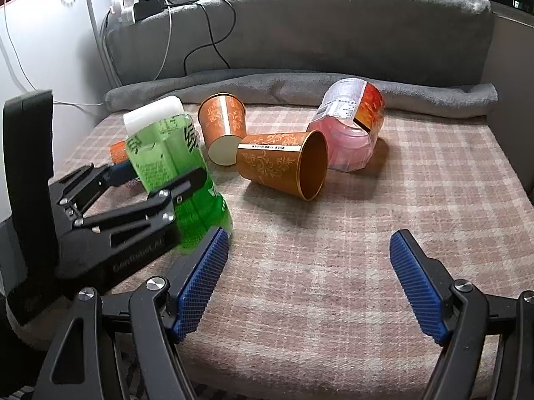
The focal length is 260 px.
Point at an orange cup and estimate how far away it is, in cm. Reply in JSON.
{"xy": [287, 162], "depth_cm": 24.1}
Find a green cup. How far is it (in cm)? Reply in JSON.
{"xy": [164, 150], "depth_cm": 16.0}
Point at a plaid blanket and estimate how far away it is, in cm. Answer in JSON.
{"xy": [308, 319], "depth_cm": 17.7}
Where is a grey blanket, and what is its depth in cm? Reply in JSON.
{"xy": [254, 85], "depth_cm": 43.0}
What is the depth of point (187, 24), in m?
0.415
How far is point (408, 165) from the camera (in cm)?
30.6
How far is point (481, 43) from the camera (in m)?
0.342
